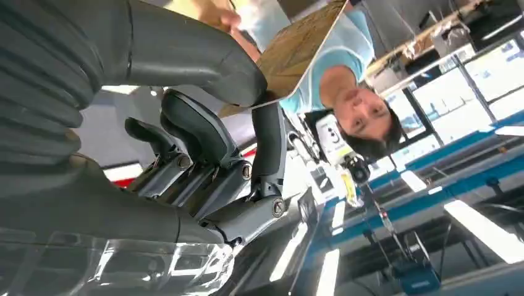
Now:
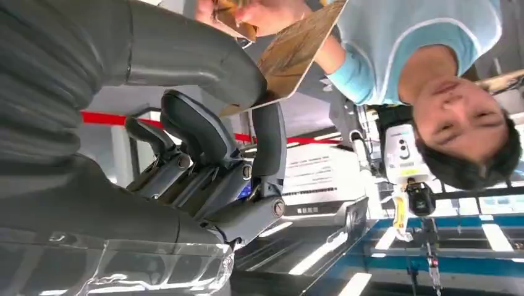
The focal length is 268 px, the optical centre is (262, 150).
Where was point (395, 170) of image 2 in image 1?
[332, 153]
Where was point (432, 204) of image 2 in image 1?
[367, 170]
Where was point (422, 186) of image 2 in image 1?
[356, 160]
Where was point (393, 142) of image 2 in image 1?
[324, 132]
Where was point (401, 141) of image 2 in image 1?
[329, 129]
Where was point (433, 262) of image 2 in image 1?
[383, 214]
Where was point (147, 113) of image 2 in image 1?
hidden
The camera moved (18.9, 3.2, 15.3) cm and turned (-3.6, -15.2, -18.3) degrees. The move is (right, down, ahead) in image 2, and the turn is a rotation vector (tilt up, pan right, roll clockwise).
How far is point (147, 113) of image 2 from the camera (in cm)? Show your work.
Same point in image 1: hidden, so can't triangulate
Depth ~ 347.0 cm
